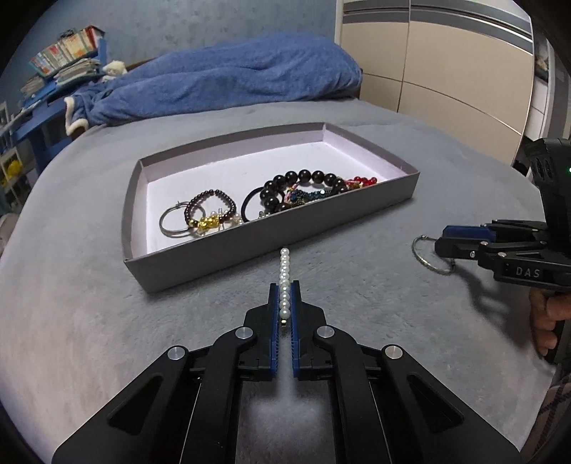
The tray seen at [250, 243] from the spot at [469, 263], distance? ~20 centimetres
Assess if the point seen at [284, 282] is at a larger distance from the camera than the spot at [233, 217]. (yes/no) No
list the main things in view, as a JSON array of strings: ["grey and white box", "beaded bracelets", "metal ring", "black gripper jaws", "blue fabric", "books", "hand"]
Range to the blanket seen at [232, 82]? ~74 centimetres
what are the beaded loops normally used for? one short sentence They're normally worn on the wrist as jewellery.
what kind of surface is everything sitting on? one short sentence It's a wide, soft-looking surface covered in plain grey fabric, like a bed.
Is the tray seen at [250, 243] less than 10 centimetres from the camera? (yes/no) No
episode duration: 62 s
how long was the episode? 62 seconds
